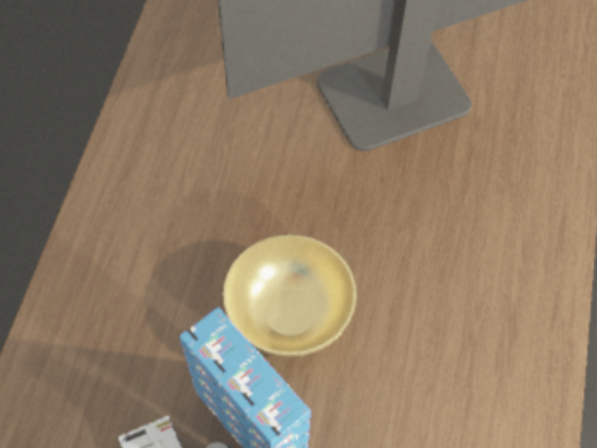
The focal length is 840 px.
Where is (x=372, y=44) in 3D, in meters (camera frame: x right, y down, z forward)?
(0.109, -0.264, 1.263)

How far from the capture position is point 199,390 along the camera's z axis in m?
1.101

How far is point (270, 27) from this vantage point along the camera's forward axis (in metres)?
1.142

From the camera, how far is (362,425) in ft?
3.681

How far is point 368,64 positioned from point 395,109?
101 millimetres

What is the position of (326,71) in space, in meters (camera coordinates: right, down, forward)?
(0.048, -0.252, 1.415)

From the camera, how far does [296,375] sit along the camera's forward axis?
45.57 inches

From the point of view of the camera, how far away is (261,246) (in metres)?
1.190

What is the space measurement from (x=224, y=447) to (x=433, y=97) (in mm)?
697

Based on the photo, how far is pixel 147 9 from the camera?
58.58 inches

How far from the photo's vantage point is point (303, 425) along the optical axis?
955mm

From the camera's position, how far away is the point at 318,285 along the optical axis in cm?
121.4

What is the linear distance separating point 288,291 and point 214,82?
15.74 inches

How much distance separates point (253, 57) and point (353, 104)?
0.256m

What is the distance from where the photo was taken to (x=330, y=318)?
3.890 feet

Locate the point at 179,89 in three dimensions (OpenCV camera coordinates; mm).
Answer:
(-192, -217, 1403)
